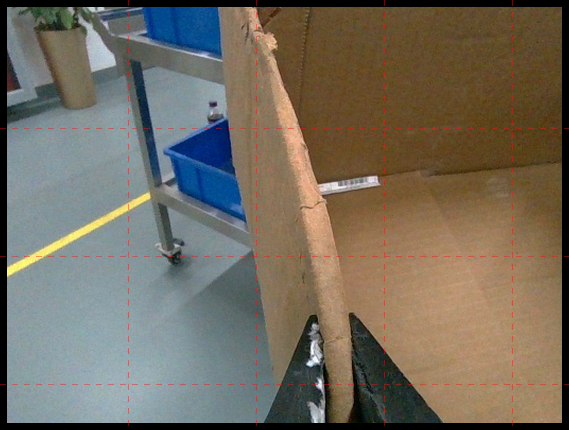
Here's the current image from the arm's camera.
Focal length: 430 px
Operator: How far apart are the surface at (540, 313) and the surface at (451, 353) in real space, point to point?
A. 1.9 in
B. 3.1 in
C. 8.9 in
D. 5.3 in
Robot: B
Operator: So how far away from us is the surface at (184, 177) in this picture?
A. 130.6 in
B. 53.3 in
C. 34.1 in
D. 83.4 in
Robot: B
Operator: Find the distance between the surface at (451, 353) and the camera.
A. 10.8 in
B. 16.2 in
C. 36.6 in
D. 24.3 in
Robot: A
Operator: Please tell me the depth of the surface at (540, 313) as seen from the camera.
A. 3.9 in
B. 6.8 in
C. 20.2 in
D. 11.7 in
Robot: D
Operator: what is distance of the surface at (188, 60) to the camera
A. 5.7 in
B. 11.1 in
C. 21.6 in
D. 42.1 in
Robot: D
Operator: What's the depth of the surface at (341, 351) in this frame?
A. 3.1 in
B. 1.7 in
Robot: A
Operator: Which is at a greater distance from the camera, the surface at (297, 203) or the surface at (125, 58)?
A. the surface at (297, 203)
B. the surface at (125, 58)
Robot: B
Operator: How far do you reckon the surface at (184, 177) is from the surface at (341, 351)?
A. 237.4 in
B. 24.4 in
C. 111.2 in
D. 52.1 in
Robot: D
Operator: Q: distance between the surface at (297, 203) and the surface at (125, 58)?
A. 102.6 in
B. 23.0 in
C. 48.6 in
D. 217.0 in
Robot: C
